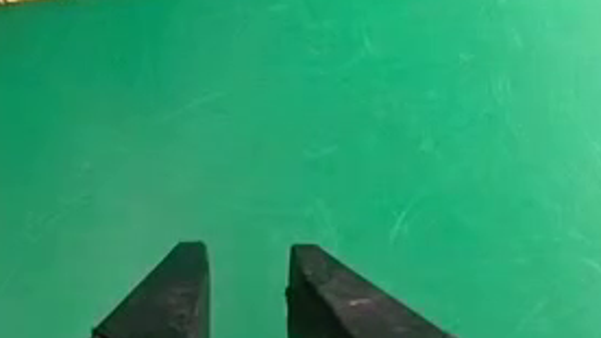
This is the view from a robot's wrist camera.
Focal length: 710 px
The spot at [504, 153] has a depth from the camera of 32.0 cm.
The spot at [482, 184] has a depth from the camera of 31.4 cm.
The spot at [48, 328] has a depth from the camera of 26.8 cm.
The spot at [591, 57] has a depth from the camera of 34.0 cm.
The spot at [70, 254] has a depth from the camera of 27.7 cm.
